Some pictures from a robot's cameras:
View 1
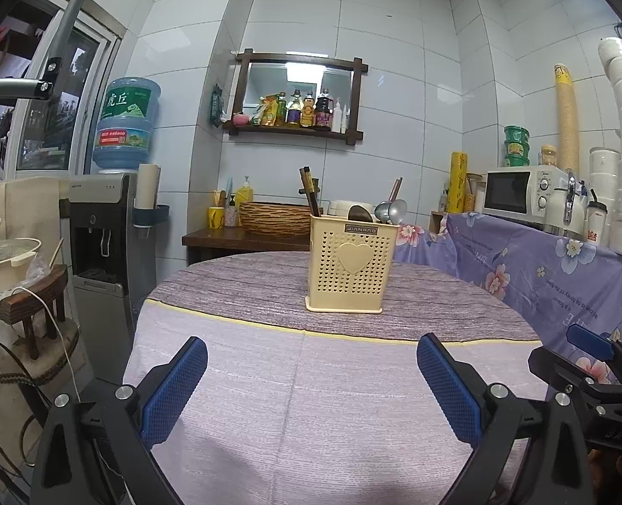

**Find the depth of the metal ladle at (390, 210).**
0.450 metres

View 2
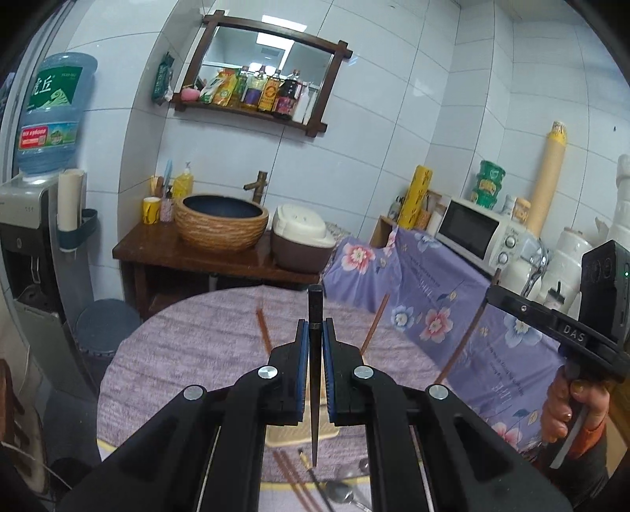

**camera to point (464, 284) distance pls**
0.824 metres

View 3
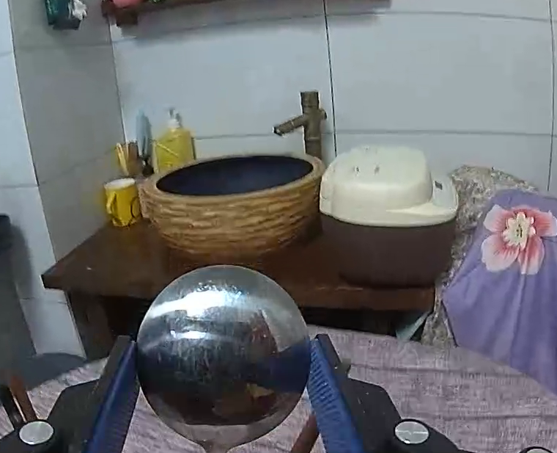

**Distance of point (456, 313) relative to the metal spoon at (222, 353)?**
0.674 metres

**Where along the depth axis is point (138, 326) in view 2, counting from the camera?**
0.691 metres

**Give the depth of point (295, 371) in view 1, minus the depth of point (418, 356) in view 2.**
-0.334 metres

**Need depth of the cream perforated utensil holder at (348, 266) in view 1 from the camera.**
0.410 metres

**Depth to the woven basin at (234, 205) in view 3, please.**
0.774 metres

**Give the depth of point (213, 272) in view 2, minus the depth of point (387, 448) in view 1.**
0.607 metres

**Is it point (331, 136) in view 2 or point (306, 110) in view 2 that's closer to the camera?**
point (306, 110) in view 2

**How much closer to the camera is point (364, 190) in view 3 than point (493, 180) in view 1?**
0.355 metres

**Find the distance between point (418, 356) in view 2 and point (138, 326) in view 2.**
0.944 metres

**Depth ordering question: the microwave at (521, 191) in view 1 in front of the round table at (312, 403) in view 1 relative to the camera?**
nope

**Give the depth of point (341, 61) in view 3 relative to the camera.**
1.054 metres

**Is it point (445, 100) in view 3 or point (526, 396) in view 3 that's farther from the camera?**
point (445, 100) in view 3

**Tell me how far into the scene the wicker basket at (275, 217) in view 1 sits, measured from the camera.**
1.023 metres

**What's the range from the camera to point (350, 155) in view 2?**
1.190 metres

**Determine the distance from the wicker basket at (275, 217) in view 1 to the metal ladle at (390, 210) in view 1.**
0.642 metres

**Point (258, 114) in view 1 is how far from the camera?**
1.240 metres

